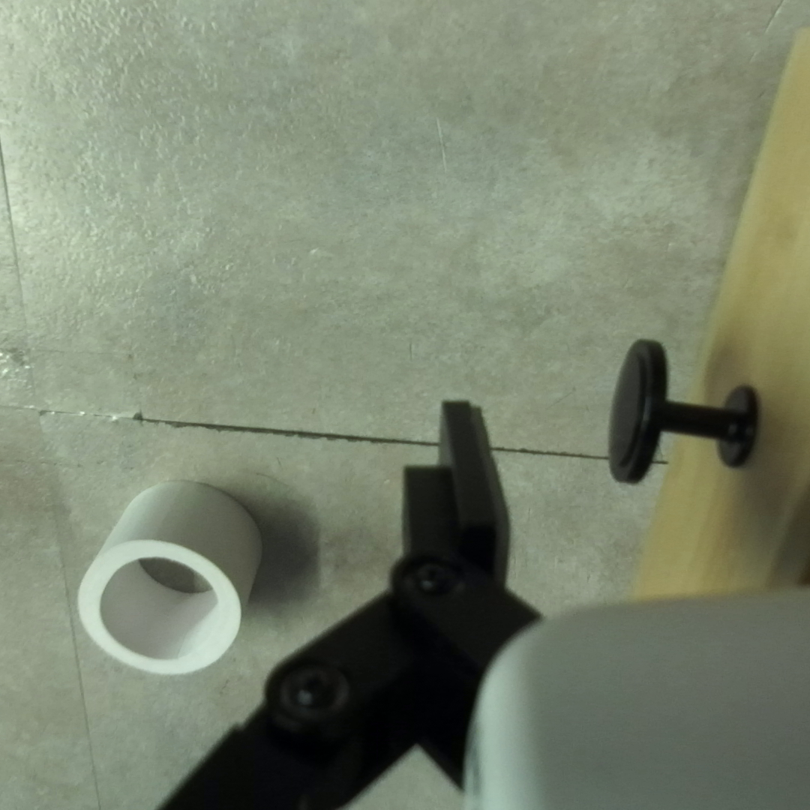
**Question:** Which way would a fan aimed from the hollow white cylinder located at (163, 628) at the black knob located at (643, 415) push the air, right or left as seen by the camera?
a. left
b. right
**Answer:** b. right

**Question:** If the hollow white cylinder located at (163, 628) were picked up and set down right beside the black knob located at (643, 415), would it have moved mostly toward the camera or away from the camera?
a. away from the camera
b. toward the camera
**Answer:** b. toward the camera

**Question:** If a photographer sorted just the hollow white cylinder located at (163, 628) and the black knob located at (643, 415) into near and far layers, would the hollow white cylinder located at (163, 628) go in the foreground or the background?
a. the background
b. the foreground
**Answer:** a. the background

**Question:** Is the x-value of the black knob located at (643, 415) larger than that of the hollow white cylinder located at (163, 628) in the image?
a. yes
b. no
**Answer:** a. yes

